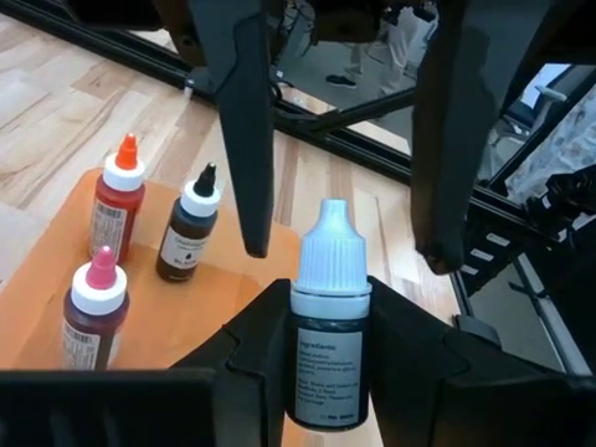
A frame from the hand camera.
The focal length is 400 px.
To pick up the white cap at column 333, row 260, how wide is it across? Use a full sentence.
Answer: Measured across, the white cap at column 333, row 260 comes to 0.6 in.
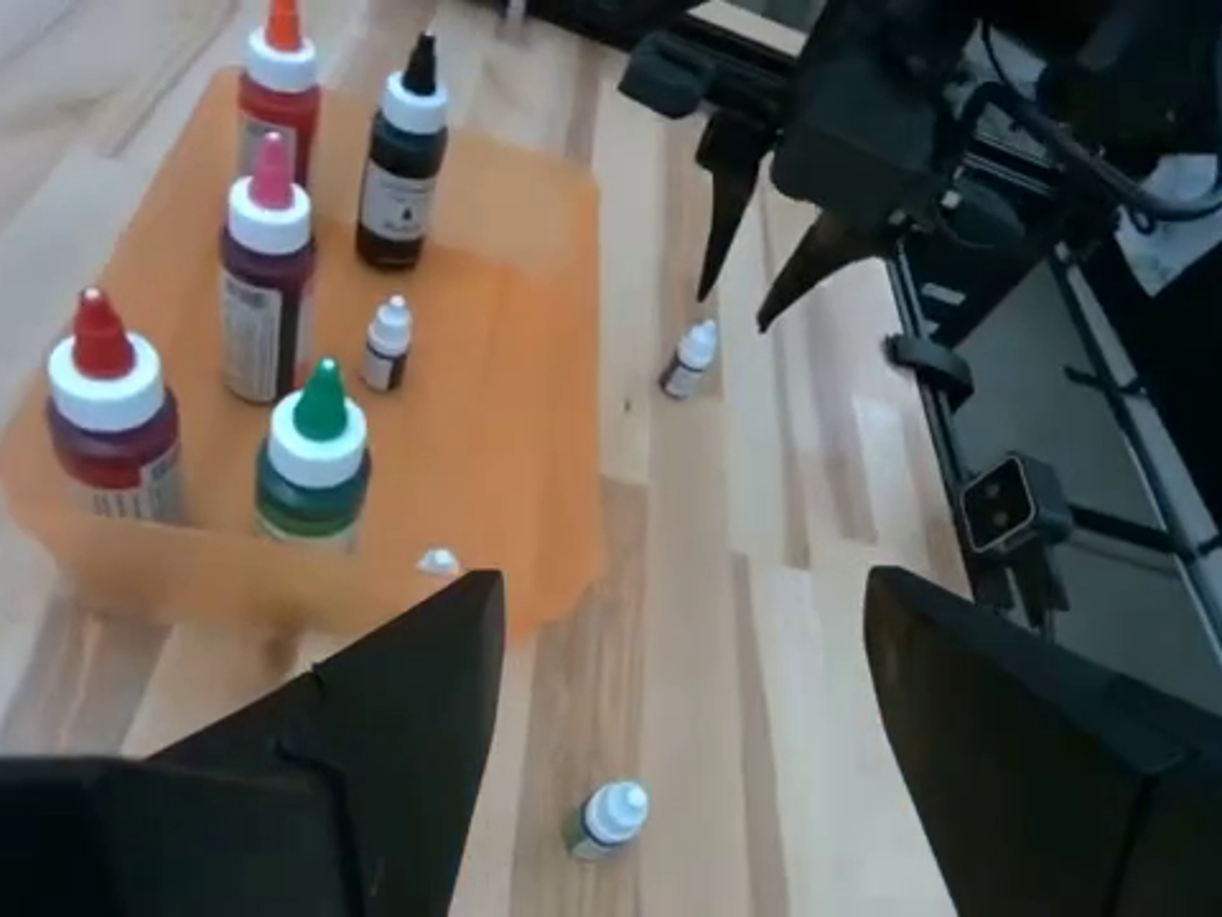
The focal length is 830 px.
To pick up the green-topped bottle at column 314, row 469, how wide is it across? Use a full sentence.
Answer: Measured across, the green-topped bottle at column 314, row 469 comes to 1.2 in.
